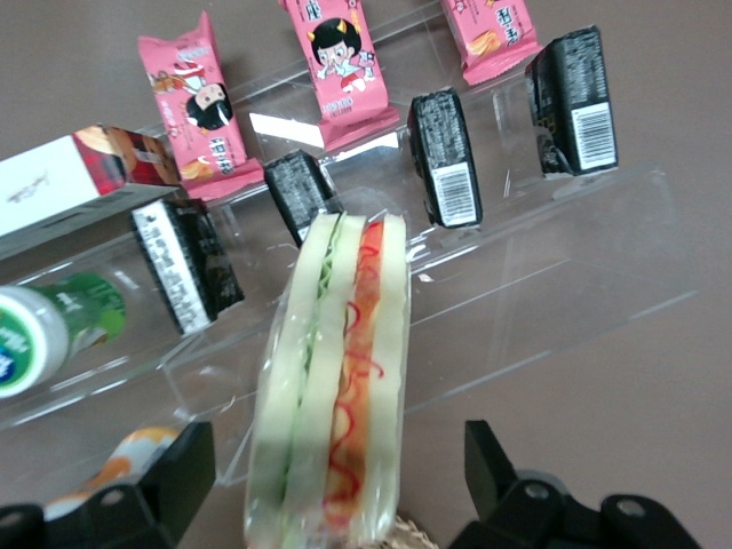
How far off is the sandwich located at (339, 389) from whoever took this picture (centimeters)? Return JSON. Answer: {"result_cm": 16.7}
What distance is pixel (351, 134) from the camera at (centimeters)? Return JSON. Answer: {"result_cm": 32.4}
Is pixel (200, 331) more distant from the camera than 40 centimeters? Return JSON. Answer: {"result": false}
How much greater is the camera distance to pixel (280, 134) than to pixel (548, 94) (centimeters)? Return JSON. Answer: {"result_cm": 12.3}
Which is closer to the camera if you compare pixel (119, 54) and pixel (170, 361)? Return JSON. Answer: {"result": "pixel (170, 361)"}
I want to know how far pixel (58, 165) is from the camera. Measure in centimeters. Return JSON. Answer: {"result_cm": 26.1}
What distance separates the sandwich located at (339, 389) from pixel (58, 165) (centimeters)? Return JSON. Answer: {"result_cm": 22.6}
